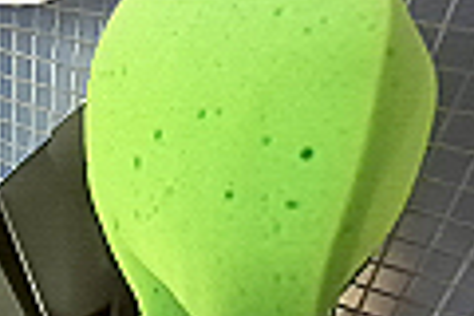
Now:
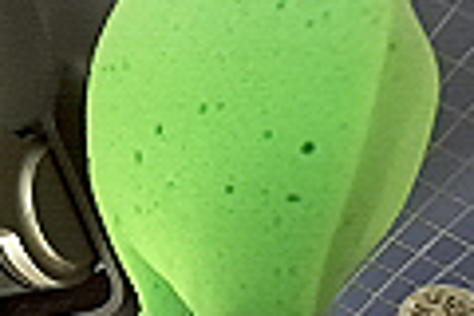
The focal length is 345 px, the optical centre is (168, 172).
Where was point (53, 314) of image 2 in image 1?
out of view
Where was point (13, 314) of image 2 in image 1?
out of view
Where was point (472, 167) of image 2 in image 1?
out of view
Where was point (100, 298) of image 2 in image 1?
out of view
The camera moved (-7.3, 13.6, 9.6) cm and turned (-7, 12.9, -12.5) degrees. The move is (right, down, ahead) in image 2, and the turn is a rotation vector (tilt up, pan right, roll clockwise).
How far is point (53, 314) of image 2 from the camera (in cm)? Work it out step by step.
Same point in image 1: out of view, so can't triangulate
Estimated depth ~ 34.0 cm
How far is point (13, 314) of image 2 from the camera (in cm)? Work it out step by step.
Same point in image 1: out of view, so can't triangulate
Estimated depth ~ 36.3 cm
